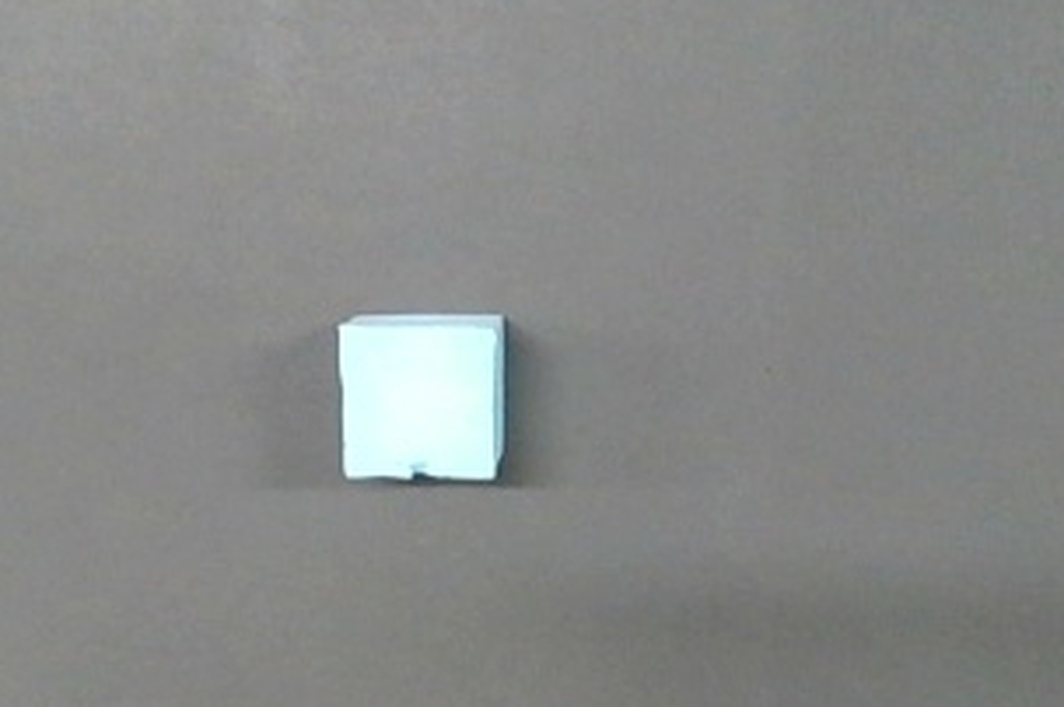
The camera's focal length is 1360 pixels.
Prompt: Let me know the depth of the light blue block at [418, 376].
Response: 521 mm.

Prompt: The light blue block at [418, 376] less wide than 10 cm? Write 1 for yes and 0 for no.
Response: 1

